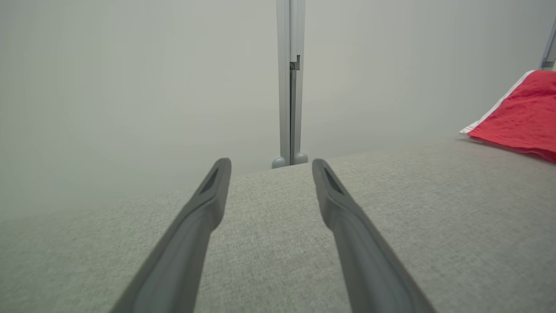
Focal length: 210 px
- measured depth of the bare metal post at (290, 86) (cm): 53.4
- pixel (279, 119) camera range (cm): 55.1
- depth of pixel (355, 247) (cm): 6.3
- pixel (43, 96) distance from lens (cm): 36.8
